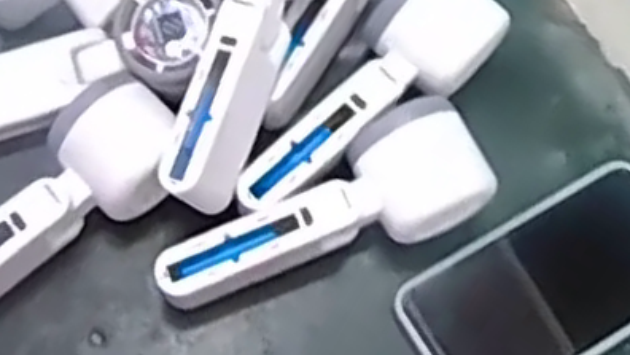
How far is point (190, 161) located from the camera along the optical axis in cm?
46.8

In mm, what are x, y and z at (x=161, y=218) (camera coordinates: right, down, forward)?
(-78, 21, 519)

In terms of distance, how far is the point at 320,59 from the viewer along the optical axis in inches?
20.91

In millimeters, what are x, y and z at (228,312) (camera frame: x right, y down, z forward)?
(-43, 67, 513)

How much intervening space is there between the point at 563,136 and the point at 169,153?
8.59 inches

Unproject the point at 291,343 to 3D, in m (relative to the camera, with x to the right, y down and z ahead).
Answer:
(-0.011, 0.080, 0.503)

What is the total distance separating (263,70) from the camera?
1.631ft

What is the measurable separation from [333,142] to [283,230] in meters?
0.051

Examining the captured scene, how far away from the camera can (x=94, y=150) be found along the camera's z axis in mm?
480

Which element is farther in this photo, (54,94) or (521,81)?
(521,81)

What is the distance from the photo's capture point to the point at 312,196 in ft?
1.601

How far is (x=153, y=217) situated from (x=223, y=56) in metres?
0.096

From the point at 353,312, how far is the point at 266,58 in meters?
0.131

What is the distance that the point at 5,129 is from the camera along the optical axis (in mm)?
515

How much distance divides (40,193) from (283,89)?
12.9cm

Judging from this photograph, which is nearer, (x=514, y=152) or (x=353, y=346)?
(x=353, y=346)

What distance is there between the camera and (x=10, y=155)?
531mm

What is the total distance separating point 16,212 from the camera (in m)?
0.474

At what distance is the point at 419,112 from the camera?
50.0 cm

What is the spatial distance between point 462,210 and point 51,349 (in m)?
0.211
